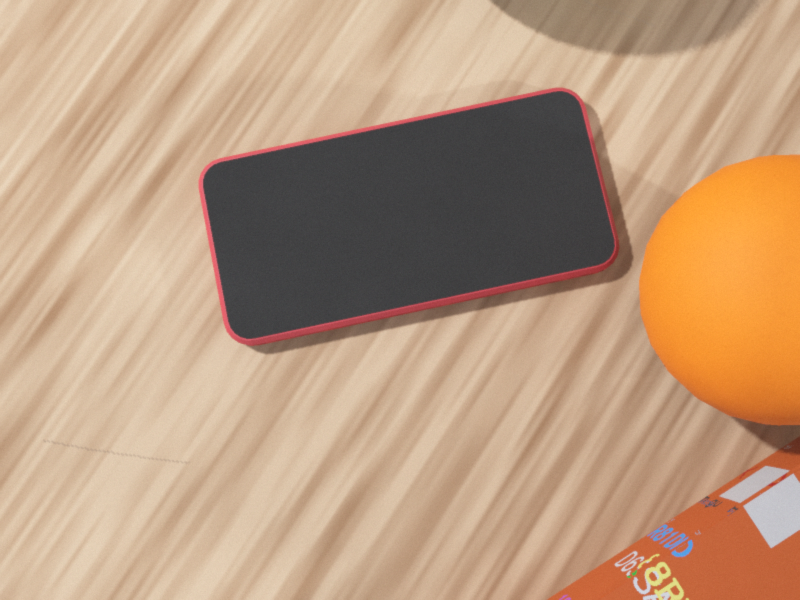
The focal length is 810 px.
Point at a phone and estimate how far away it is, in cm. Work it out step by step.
Location: (406, 216)
Opposite edges: (211, 257), (602, 175)
Size in the image = √((602 − 211)² + (257 − 175)²) = 400 px
Physical size ≈ 14.2 cm
Depth = focal length × physical size / size in the image = 810 × 14.2 / 400 = 28.8 cm
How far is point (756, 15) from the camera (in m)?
0.301
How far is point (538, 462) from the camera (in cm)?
28.3
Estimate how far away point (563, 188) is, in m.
0.286
